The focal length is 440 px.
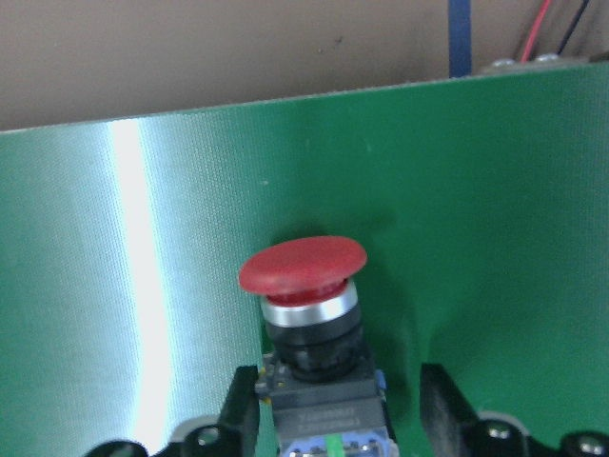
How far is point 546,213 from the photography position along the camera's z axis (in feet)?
0.483

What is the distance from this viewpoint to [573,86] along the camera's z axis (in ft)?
0.456

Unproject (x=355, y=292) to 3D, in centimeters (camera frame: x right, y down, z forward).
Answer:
(1.5, 1.9, 13.4)

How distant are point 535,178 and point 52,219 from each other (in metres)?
0.165

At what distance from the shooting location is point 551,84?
0.139 meters

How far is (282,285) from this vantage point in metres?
0.123

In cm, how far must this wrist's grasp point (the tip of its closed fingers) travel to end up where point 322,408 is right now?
3.4

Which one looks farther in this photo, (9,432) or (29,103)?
(29,103)

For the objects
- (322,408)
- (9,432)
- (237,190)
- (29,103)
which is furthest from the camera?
(29,103)

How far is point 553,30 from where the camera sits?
0.202 m

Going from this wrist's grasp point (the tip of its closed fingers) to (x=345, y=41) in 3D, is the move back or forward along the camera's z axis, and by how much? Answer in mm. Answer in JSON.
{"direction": "forward", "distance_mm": 47}

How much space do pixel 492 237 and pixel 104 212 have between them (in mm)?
134

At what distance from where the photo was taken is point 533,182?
145 mm

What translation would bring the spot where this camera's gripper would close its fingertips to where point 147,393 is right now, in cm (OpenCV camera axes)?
(-7.1, 0.4, 0.5)

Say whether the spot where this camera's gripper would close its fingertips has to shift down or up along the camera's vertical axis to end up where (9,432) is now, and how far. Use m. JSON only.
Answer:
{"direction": "down", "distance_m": 0.022}

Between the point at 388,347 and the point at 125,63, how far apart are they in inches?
7.03

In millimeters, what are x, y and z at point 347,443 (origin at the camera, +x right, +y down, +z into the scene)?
(12, 62, 127)

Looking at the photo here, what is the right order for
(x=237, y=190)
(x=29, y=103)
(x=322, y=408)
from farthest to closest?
(x=29, y=103) > (x=237, y=190) > (x=322, y=408)

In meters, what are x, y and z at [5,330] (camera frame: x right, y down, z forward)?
(-0.112, 0.038, 0.164)

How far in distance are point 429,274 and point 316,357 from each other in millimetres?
52

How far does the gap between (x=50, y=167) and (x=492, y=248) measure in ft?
0.504

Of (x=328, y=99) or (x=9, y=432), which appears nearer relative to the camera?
(x=328, y=99)

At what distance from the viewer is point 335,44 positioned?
208 mm

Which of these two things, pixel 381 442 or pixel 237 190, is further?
pixel 237 190

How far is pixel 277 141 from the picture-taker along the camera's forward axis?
0.482 feet

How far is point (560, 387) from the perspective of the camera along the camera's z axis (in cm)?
15.7

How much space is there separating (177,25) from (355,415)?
188mm
